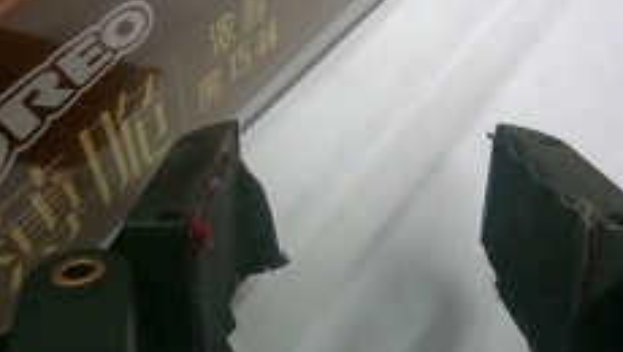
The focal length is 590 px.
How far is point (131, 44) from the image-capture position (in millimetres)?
87

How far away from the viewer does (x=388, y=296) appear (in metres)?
0.116

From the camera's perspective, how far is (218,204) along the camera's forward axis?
7.9cm

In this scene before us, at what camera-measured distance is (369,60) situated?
14.9 cm

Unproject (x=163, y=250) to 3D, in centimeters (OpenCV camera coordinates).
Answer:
(-1.7, 0.8, 6.7)

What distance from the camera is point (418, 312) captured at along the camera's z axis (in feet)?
0.377

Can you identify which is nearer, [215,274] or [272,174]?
[215,274]

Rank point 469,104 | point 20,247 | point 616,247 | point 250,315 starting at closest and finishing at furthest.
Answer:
point 616,247, point 20,247, point 250,315, point 469,104

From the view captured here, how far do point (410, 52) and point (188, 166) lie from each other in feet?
0.291

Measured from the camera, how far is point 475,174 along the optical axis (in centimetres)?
13.3

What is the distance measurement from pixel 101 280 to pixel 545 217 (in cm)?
5.5

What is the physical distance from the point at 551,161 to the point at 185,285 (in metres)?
0.051

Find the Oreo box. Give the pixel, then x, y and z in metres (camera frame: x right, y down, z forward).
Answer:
(50, 82), at (-0.035, -0.012, 0.077)

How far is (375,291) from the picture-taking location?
0.383 ft

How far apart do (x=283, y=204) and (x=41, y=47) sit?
63 mm

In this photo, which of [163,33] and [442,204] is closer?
[163,33]

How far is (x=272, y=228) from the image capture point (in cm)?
9.5

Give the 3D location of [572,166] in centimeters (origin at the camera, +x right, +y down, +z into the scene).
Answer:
(3.5, -0.1, 7.9)
